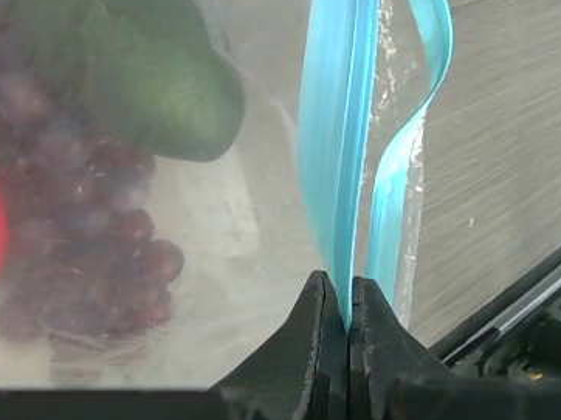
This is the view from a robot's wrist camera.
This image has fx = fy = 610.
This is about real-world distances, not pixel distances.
Can you measure the spot at x=191, y=219 to the spot at x=143, y=332? 6.7 centimetres
Please tell me the depth of the spot at x=535, y=174 as seen from the camera. 58.4 centimetres
Depth to the spot at x=399, y=25, please. 38.1 centimetres
Camera-to-spot at x=191, y=219 range? 35.3 centimetres
